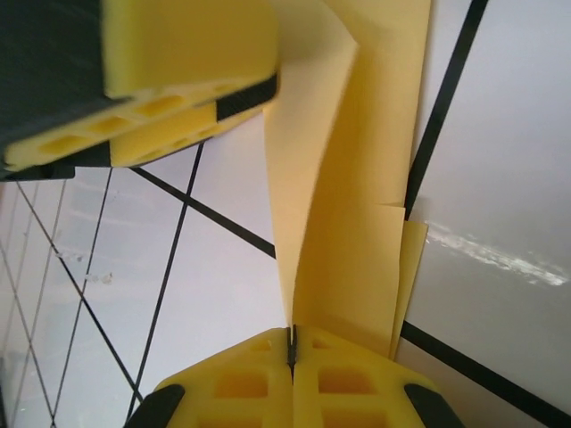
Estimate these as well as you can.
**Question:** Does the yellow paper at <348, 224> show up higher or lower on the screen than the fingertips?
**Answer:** higher

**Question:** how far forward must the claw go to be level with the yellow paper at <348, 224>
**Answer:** approx. 1.7 cm

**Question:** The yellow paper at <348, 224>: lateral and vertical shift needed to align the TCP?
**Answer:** right by 1.5 cm, up by 2.8 cm

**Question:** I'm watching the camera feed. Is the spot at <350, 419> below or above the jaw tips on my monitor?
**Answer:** below

